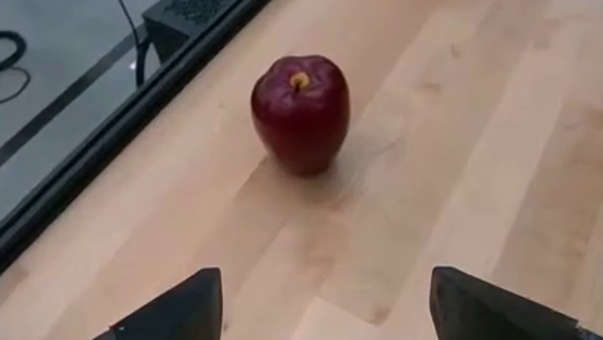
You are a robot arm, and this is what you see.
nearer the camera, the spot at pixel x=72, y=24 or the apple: The apple
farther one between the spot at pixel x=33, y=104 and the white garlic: Not in this picture
